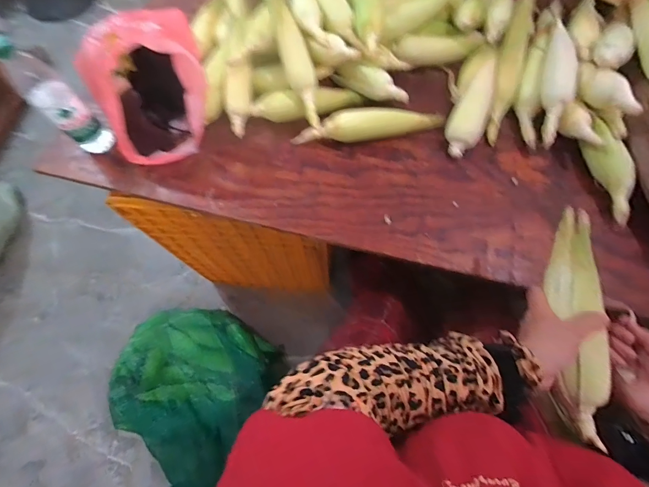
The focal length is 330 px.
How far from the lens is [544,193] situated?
622 mm

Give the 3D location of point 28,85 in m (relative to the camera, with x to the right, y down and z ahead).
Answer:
(-0.481, -0.257, 0.526)

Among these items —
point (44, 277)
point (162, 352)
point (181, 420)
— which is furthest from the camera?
point (44, 277)

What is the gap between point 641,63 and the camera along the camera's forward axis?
2.025ft

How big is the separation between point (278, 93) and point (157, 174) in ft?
0.925

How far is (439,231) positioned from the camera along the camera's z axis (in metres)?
0.592

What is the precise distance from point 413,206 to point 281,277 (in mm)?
671

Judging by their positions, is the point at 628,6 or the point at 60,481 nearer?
the point at 628,6

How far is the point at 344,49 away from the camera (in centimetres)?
59.7

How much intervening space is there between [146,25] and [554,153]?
81.7cm

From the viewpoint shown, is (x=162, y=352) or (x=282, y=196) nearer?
(x=282, y=196)

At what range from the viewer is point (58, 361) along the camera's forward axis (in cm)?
120.0

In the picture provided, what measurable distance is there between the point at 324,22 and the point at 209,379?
0.992 m

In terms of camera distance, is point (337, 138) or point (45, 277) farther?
point (45, 277)

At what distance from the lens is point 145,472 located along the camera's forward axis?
107.5cm

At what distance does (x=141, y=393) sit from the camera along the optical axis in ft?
3.017

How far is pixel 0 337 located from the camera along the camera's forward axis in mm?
1232

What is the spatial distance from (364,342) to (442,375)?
27.0 cm

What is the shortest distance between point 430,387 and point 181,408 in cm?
87.5

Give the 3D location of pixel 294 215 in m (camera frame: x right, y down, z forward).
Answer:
(-0.057, -0.053, 0.616)

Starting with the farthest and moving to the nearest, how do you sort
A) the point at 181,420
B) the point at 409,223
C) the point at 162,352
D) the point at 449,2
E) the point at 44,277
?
the point at 44,277
the point at 162,352
the point at 181,420
the point at 449,2
the point at 409,223

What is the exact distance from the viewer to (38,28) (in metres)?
1.781

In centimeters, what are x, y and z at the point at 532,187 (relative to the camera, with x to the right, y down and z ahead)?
(39.5, -10.8, 62.7)
